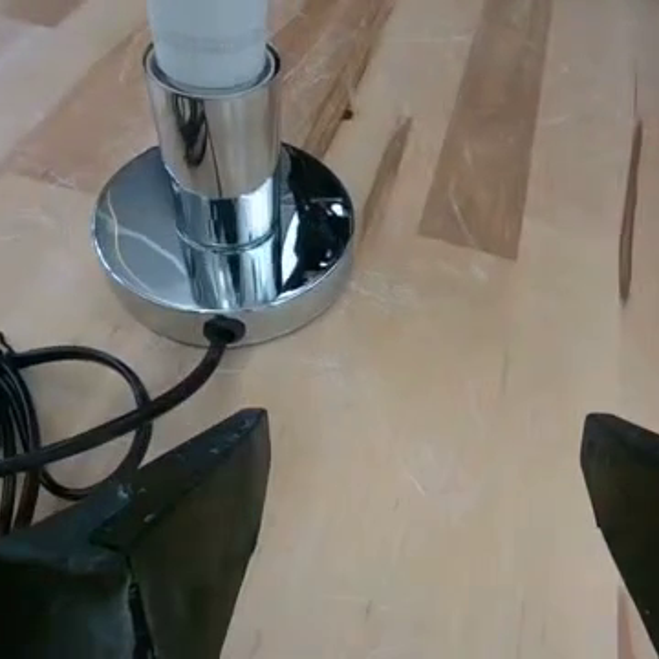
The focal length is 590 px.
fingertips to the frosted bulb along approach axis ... 69 millimeters.
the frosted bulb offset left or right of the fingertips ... Left by 48 millimeters.
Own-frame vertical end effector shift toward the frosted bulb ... Up.
